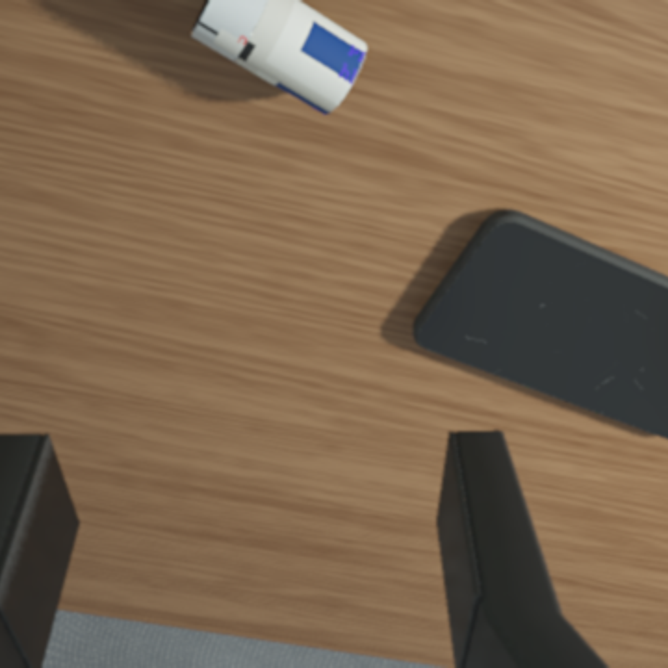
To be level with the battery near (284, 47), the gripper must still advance 17.4 cm.
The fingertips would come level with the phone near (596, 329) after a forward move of 18.6 cm.
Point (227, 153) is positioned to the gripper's left.
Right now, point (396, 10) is 20.2 cm from the gripper tips.
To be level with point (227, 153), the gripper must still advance 19.8 cm.
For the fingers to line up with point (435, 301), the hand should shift 5.7 cm right.
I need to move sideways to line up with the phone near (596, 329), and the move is 12.6 cm right.
